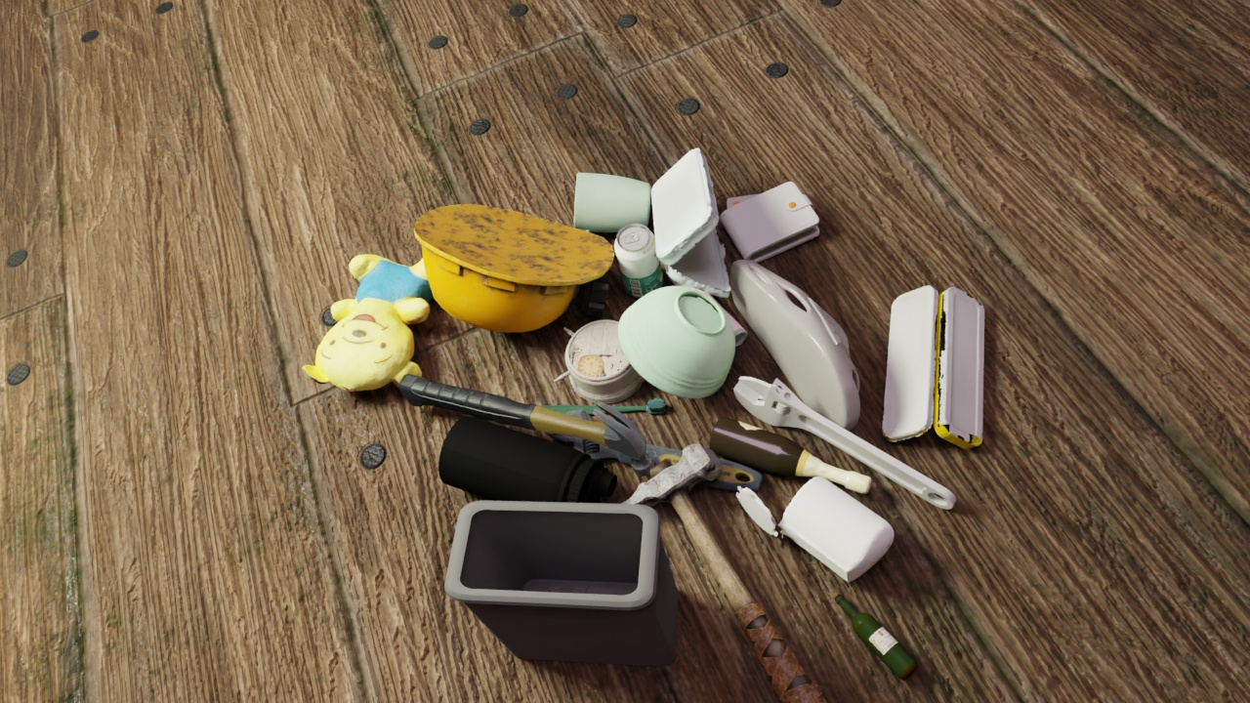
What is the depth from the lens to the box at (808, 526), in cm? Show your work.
Edge pixels: (739, 487), (871, 567)
Physical size parallel to the image plane ≈ 16.8 cm
Size in the image = sqrt((871 - 739)^2 + (567 - 487)^2) = 154 px
Focal length ≈ 900 px
Depth = focal length * physical size / size in the image = 900 * 16.8 / 154 = 98.2 cm
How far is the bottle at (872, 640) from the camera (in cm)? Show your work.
Edge pixels: (835, 594), (912, 673)
Physical size parallel to the image plane ≈ 11.3 cm
Size in the image = sqrt((912 - 835)^2 + (673 - 594)^2) = 110 px
Depth = focal length * physical size / size in the image = 900 * 11.3 / 110 = 92.5 cm
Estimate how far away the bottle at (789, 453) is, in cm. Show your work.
Edge pixels: (712, 432), (870, 488)
Physical size parallel to the image plane ≈ 19.2 cm
Size in the image = sqrt((870 - 712)^2 + (488 - 432)^2) = 168 px
Depth = focal length * physical size / size in the image = 900 * 19.2 / 168 = 102.9 cm
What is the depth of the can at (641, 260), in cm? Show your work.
Edge pixels: (627, 224), (645, 294)
Physical size parallel to the image plane ≈ 9.5 cm
Size in the image = sqrt((645 - 627)^2 + (294 - 224)^2) = 72 px
Depth = focal length * physical size / size in the image = 900 * 9.5 / 72 = 118.8 cm
